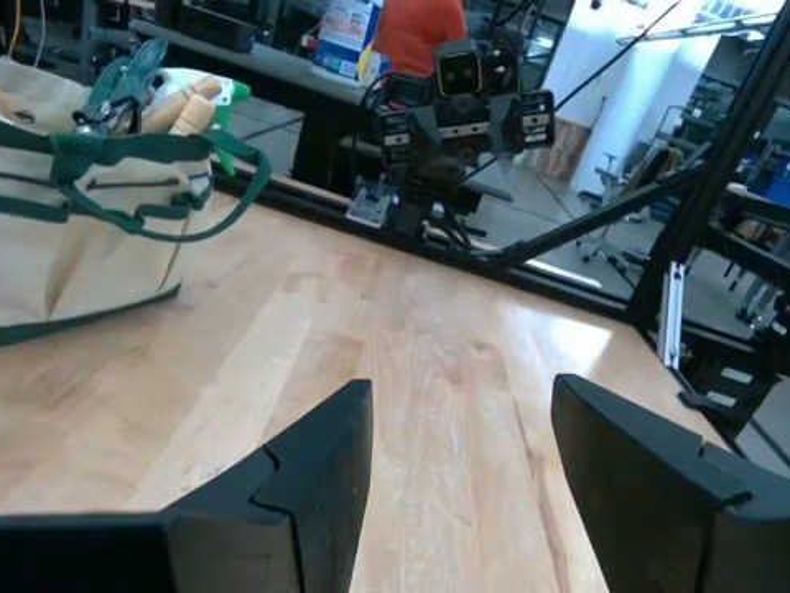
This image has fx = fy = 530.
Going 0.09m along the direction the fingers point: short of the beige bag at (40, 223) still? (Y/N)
Y
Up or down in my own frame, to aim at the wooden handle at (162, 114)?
Up from the camera's view.
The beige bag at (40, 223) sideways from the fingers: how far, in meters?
Probably 0.218m left.
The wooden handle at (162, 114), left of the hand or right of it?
Confirmed: left.
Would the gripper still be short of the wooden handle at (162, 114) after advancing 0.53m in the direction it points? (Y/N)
N
